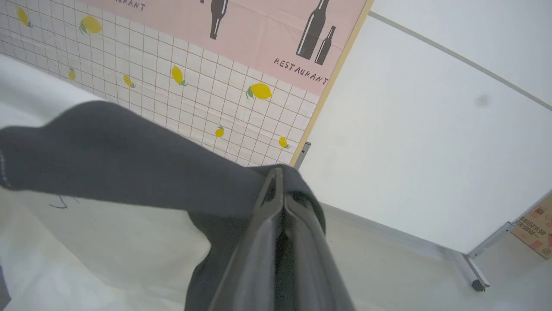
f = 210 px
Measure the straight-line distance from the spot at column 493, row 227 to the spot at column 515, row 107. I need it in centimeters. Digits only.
66.8
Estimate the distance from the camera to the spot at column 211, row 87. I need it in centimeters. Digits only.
70.5
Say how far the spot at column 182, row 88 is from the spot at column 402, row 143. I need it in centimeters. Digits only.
88.8
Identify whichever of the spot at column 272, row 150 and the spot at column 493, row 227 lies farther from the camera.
spot at column 493, row 227
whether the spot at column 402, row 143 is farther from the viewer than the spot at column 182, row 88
Yes.
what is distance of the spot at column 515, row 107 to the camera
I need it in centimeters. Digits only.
73.2
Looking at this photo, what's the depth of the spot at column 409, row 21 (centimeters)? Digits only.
63.5
